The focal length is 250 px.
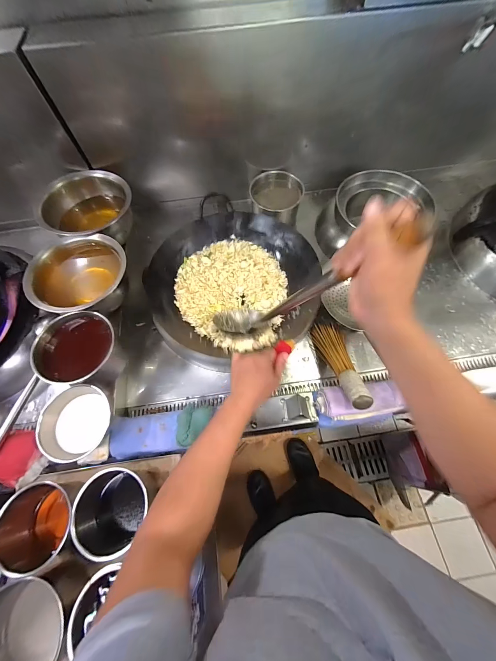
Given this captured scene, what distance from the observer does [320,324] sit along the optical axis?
795 mm

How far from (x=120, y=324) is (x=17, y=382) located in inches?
14.19

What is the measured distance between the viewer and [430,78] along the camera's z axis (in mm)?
901

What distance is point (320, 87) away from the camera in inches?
36.44

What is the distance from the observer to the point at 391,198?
88.6 cm

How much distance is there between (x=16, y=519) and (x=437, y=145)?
181.0 cm

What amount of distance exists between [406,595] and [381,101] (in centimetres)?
139.8

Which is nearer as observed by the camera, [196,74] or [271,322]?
[271,322]

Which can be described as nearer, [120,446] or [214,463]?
[214,463]

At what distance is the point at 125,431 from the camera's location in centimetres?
66.3

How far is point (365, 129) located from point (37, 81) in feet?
3.693

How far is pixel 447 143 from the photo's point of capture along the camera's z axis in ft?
3.383

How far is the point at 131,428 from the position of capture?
662 millimetres

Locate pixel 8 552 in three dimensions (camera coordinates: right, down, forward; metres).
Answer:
(-0.500, 0.464, 0.531)

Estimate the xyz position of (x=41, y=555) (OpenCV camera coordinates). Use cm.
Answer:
(-46.9, 51.1, 57.7)

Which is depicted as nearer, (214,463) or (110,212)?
(214,463)

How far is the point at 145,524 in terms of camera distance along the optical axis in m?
0.313

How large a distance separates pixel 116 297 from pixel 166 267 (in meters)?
0.197

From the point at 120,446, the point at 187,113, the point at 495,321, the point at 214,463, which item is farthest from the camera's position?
the point at 187,113

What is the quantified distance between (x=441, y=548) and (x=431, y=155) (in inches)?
66.34

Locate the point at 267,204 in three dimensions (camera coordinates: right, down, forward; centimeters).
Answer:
(7.3, -46.8, 94.4)

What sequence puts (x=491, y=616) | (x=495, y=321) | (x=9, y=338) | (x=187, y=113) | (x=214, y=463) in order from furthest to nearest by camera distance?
(x=187, y=113) → (x=495, y=321) → (x=9, y=338) → (x=214, y=463) → (x=491, y=616)

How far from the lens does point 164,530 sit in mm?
309
